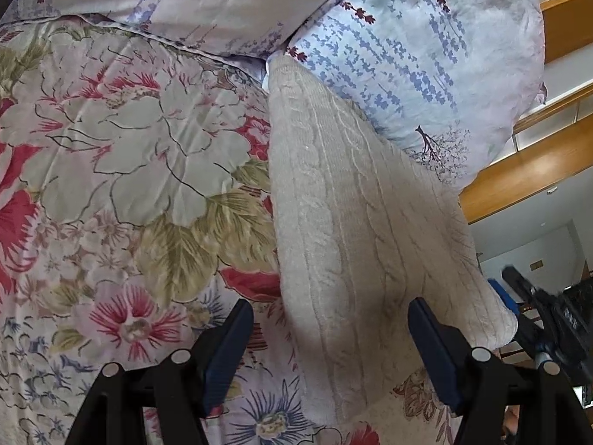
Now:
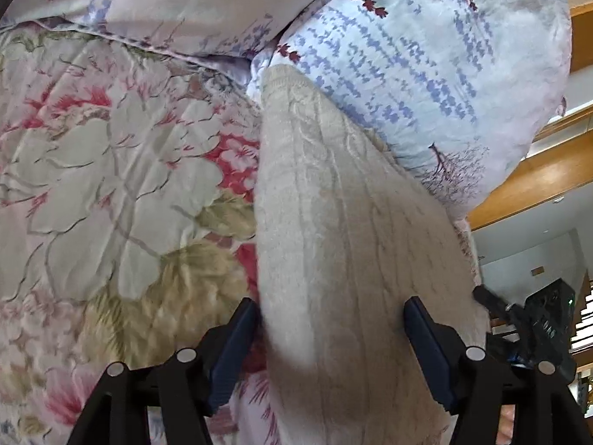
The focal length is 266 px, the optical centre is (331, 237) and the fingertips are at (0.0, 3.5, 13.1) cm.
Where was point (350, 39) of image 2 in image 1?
[346, 41]
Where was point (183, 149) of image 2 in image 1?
[220, 124]
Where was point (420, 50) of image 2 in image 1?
[402, 48]
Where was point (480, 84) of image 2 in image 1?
[457, 75]
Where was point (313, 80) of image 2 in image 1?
[317, 75]
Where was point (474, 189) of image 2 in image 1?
[460, 170]
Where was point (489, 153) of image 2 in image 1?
[471, 135]
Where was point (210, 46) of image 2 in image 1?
[234, 47]
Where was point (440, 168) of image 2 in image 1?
[427, 149]
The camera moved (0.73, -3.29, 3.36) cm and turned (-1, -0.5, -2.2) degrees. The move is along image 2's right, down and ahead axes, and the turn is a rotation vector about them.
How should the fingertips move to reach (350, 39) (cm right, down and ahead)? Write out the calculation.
Match in image 1: (346, 41)
Lens distortion: too large to triangulate
Depth: about 14.0 cm
Right of the camera: about 1.3 cm
Down from the camera: about -13.1 cm
From the fingertips = (right, down, depth) - fingertips = (1.3, -13.1, 14.0) - (0.0, 3.5, 13.1) = (1.3, -16.6, 0.9) cm
Between the fingers? no
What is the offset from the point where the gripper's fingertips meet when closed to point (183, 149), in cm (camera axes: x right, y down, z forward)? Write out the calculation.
Match in image 1: (220, 124)
Lens distortion: too large to triangulate
Depth: about 11.3 cm
Right of the camera: about -7.4 cm
Down from the camera: about -4.4 cm
From the fingertips = (right, down, depth) - fingertips = (-7.4, -4.4, 11.3) - (0.0, 3.5, 13.1) = (-7.4, -7.9, -1.8) cm
Between the fingers? no
